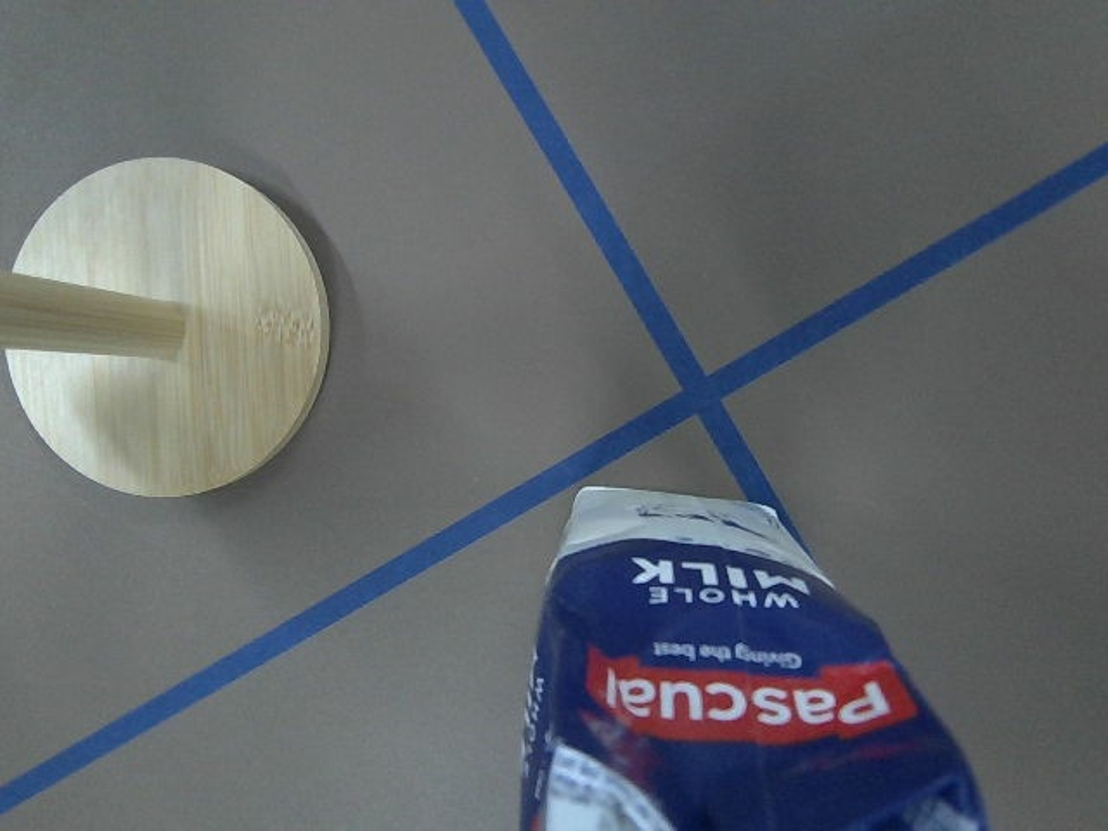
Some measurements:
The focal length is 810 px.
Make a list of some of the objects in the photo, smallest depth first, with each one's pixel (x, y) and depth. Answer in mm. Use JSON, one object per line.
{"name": "blue milk carton", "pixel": [695, 667], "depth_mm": 145}
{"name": "wooden paper towel holder", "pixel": [165, 329], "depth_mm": 285}

